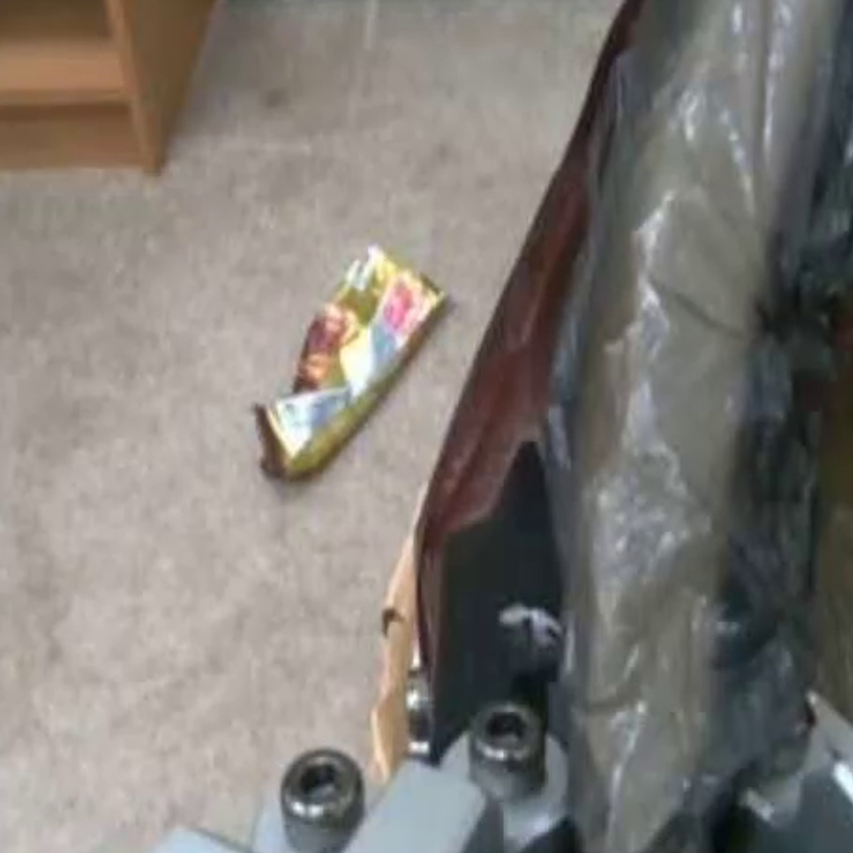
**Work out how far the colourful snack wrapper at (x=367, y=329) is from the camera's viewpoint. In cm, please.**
70.6 cm

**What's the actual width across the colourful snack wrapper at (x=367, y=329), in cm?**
6.5 cm

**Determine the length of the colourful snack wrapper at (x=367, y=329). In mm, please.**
183 mm

